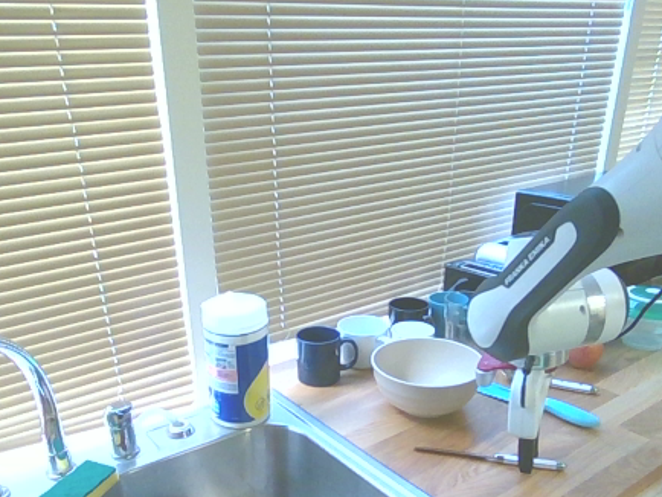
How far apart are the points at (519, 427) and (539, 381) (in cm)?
6.4
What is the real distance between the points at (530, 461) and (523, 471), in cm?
2.3
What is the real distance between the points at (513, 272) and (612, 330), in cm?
15.1
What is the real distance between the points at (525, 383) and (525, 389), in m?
0.008
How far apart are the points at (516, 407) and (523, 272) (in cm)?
22.3
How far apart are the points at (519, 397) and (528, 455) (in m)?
0.139
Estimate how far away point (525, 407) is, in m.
0.768
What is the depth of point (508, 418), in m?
0.782
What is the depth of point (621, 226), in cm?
52.4
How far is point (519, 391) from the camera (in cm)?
76.9
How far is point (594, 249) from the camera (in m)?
0.543
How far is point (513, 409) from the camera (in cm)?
77.6
